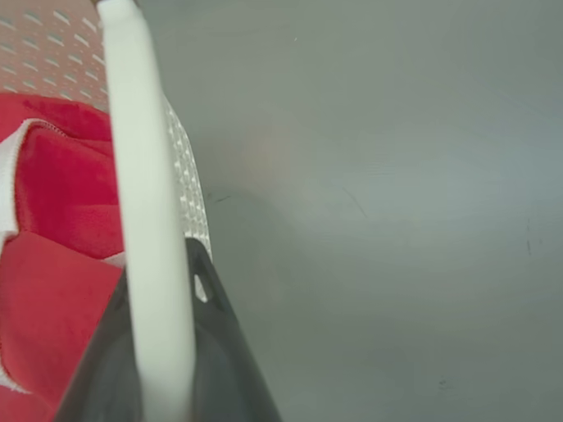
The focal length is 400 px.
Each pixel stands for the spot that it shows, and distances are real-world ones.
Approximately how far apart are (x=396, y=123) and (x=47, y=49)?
0.228m

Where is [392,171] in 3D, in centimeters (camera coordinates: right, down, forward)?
(7.4, -2.6, 30.4)

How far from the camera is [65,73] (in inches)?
6.92

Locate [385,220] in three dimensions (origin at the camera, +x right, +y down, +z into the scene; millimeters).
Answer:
(69, 7, 301)

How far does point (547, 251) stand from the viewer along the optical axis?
0.975 ft

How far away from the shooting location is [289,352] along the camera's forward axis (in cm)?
29.0

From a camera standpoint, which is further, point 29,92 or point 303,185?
point 303,185

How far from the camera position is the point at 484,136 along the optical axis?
0.985ft

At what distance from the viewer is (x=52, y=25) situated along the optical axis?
15.5 centimetres

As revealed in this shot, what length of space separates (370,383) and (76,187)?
0.235 meters

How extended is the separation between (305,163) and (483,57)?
0.132 meters

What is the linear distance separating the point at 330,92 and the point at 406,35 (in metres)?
0.064

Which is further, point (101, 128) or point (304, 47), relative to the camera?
point (304, 47)

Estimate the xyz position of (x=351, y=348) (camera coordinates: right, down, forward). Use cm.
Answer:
(4.8, 9.6, 29.1)

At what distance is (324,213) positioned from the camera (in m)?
0.298

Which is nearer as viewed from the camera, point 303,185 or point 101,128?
point 101,128

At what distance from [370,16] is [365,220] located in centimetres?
14.5

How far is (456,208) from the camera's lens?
0.299 meters

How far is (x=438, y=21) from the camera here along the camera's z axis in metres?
0.314

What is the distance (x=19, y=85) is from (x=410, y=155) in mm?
249

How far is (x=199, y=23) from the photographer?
12.30 inches
